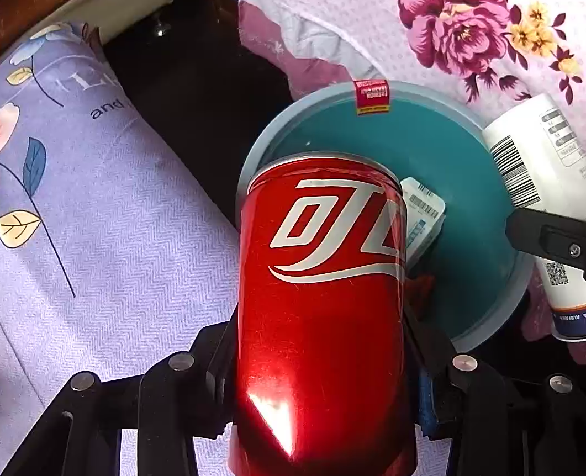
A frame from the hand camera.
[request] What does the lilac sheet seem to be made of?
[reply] Woven fabric
[request] Check: the spot located at (322, 326) nearer than 20 centimeters to camera?
[reply] Yep.
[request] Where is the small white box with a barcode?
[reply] The small white box is inside the round teal container.
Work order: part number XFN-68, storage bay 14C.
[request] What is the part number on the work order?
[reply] The part number is XFN-68.
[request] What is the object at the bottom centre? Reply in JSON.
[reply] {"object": "red can"}
[request] Which is further into the scene, the spot at pixel (475, 141) or the spot at pixel (122, 251)? Answer in a sentence.
[reply] It's the spot at pixel (475, 141).
[request] Quick one: depth of the spot at pixel (469, 394)? In cm, please. Answer in a sentence.
[reply] It's 6.4 centimeters away.
[request] I need to know which is nearer the camera, the lilac flowered cloth located at (120, 243) or the spot at pixel (344, 386). Answer in a sentence.
[reply] It's the spot at pixel (344, 386).
